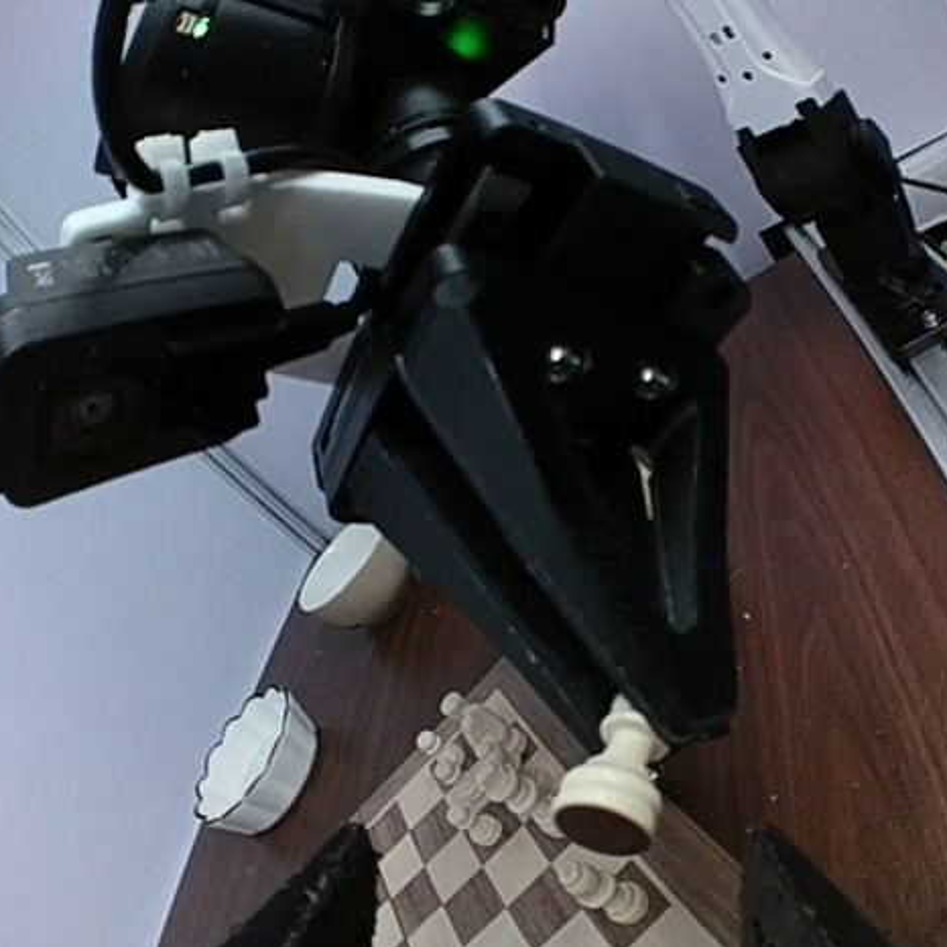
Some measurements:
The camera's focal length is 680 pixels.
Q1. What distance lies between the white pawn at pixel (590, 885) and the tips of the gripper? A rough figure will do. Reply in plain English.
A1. Around 19 cm, I'd say.

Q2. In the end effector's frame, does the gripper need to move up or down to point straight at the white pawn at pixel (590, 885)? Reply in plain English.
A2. The gripper should go down.

